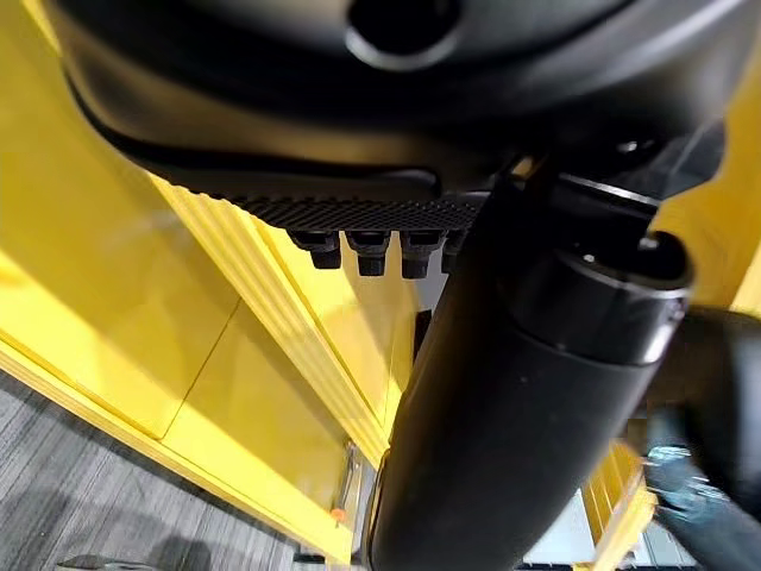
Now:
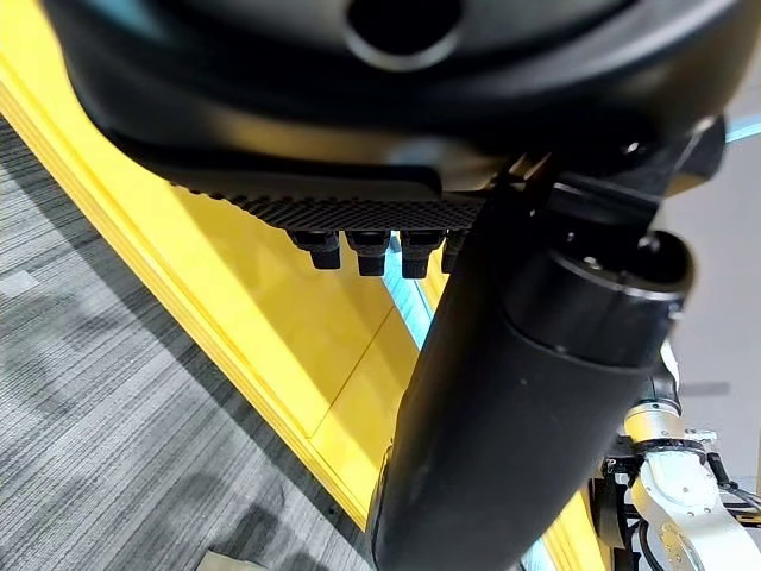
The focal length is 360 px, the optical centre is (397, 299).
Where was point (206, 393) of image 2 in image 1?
[17, 401]
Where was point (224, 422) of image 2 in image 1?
[49, 430]
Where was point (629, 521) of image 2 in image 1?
hidden
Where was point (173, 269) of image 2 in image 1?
out of view
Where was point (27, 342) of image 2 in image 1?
out of view
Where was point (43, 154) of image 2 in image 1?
out of view
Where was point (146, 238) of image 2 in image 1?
out of view
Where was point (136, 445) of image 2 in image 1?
out of view
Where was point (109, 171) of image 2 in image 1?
out of view
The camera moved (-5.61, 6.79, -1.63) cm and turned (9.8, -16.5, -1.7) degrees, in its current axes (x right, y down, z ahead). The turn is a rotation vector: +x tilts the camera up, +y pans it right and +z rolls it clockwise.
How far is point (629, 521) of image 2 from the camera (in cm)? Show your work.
Match in image 1: hidden, so can't triangulate
Estimated depth ≈ 35.2 cm
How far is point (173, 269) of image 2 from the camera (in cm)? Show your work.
Match in image 1: out of view, so can't triangulate
Estimated depth ≈ 46.7 cm
